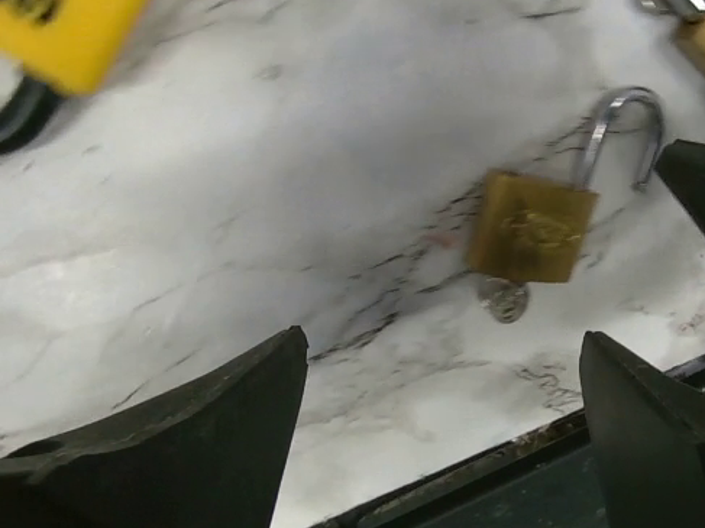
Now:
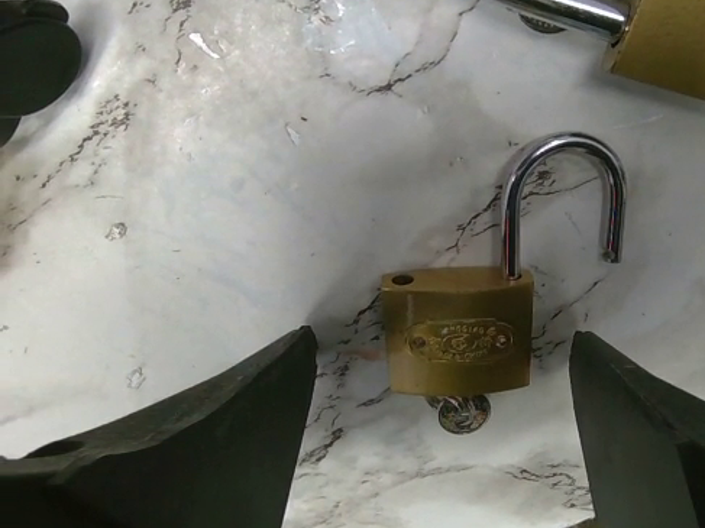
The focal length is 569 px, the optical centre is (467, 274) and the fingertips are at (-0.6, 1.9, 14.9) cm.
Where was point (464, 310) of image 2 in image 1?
[552, 207]
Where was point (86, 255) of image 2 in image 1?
[227, 88]
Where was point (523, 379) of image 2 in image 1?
[569, 275]
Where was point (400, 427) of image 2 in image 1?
[445, 317]
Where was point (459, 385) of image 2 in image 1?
[528, 271]
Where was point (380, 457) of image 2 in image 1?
[418, 347]
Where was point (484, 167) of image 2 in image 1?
[580, 100]
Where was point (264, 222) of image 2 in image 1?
[407, 100]
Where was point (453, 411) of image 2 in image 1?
[505, 300]
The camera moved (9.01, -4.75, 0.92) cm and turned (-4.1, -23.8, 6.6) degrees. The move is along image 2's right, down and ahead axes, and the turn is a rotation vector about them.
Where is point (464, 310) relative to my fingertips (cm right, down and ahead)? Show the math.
In image 1: (552, 207)
Lens distortion: small
Corrected for the turn = (552, 207) rotated by (4.1, 23.8, -6.6) degrees = (816, 123)
Disparity in x = 816 - 464 = 352 px
Pixels from centre = 816 - 467 = 349 px
Depth = (focal length · move right - pixels from centre · move ahead) / disparity = (569 · 9.01 - 349 · 0.92) / 352 = (5126.69 - 321.08) / 352 = 4805.61 / 352 = 13.7 cm
Right of the camera = (x - centre x) · depth / focal length = (464 - 467) · 13.7 / 569 = -0.1 cm
Down from the camera = (y - centre y) · depth / focal length = (310 - 274) · 13.7 / 569 = 0.9 cm
From the fingertips = (right, down, depth) - fingertips = (-0.1, 0.9, 13.7) - (-0.6, 1.9, 14.9) = (0.5, -1.0, -1.2) cm
Is that point where the fingertips would close? maybe
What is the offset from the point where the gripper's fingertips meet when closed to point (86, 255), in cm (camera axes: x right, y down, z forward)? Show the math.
In image 1: (227, 88)
Lens distortion: small
Corrected for the turn = (227, 88) rotated by (4.1, 23.8, -6.6) degrees = (453, 74)
Disparity in x = 453 - 86 = 367 px
Pixels from centre = 453 - 467 = -14 px
Depth = (focal length · move right - pixels from centre · move ahead) / disparity = (569 · 9.01 - (-14) · 0.92) / 367 = (5126.69 - (-12.88)) / 367 = 5139.57 / 367 = 14.0 cm
Right of the camera = (x - centre x) · depth / focal length = (86 - 467) · 14.0 / 569 = -9.4 cm
Down from the camera = (y - centre y) · depth / focal length = (255 - 274) · 14.0 / 569 = -0.5 cm
From the fingertips = (right, down, depth) - fingertips = (-9.4, -0.5, 14.0) - (-0.6, 1.9, 14.9) = (-8.8, -2.4, -0.9) cm
Is that point where the fingertips would close? no
